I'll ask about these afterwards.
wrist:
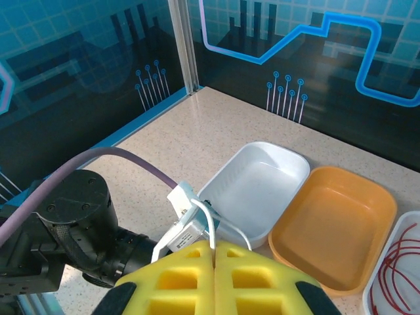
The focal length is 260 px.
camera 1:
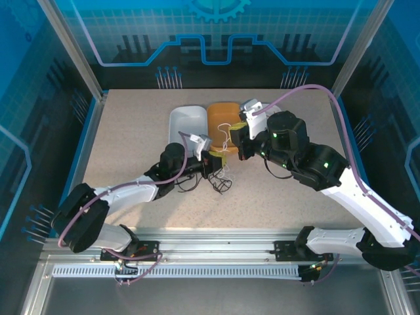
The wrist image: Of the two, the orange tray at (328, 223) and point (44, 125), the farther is point (44, 125).
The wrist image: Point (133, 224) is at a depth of 22 inches.
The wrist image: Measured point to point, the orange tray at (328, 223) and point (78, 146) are 27 inches apart.
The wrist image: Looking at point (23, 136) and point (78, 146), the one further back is point (78, 146).
